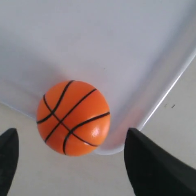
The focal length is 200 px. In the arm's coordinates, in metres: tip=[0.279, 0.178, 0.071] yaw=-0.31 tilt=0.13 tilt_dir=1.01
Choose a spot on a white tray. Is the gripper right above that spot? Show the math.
White tray: pixel (66, 45)
Going straight down, the gripper lands at: (71, 130)
Error right in the picture: about -0.004 m
Error up in the picture: about 0.056 m
Picture right, in the arm's axes = (cos(yaw), sin(yaw)) = (cos(-0.31), sin(-0.31)) = (0.952, -0.305)
Picture up, in the arm's axes = (-sin(yaw), cos(yaw)) = (0.305, 0.952)
Move = error right * picture right + error up * picture up = -0.004 * (0.952, -0.305) + 0.056 * (0.305, 0.952) = (0.013, 0.055) m
Goal = tip + move = (0.279, 0.178) + (0.013, 0.055) = (0.292, 0.233) m
Length of the move = sqrt(0.013^2 + 0.055^2) = 0.057 m
Lined up (within 0.02 m)? 0.057 >= 0.02, so no
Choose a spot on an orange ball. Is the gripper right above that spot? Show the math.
Orange ball: pixel (73, 118)
Going straight down, the gripper lands at: (71, 130)
Error right in the picture: about 0.001 m
Error up in the picture: about 0.008 m
Picture right, in the arm's axes = (cos(yaw), sin(yaw)) = (cos(-0.31), sin(-0.31)) = (0.952, -0.305)
Picture up, in the arm's axes = (-sin(yaw), cos(yaw)) = (0.305, 0.952)
Move = error right * picture right + error up * picture up = 0.001 * (0.952, -0.305) + 0.008 * (0.305, 0.952) = (0.003, 0.007) m
Goal = tip + move = (0.279, 0.178) + (0.003, 0.007) = (0.282, 0.185) m
Length of the move = sqrt(0.003^2 + 0.007^2) = 0.008 m
Lined up (within 0.02 m)? 0.008 < 0.02, so yes
